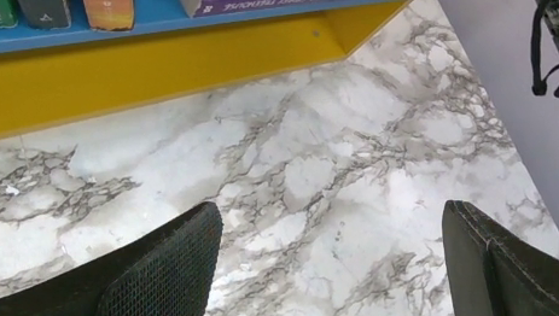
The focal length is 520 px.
How far away from the viewer does the spot at pixel (443, 185) sit?
A) 45.7 cm
B) 65.1 cm
C) 92.7 cm
B)
How far away from the viewer does the spot at pixel (173, 209) sit?
A) 20.8 cm
B) 47.1 cm
C) 31.3 cm
D) 13.8 cm
B)
How far away from the viewer does the spot at pixel (361, 211) sit?
A) 29.9 cm
B) 57.0 cm
B)
How far away from the viewer does the spot at pixel (248, 146) sit?
A) 53.1 cm
B) 86.0 cm
A)
